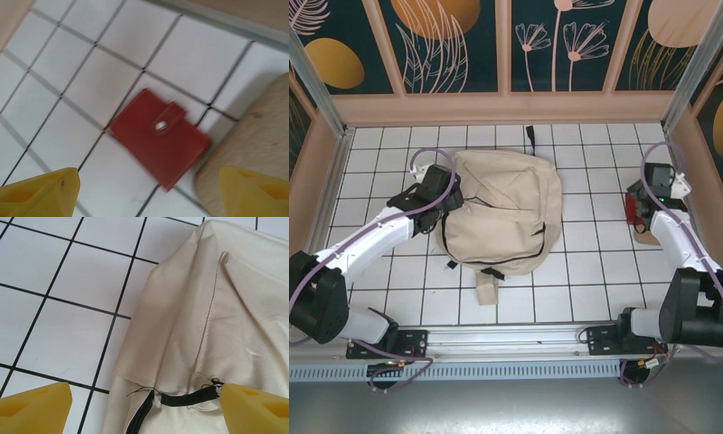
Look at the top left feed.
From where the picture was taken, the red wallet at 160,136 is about 20 cm away.
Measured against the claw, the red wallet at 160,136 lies right.
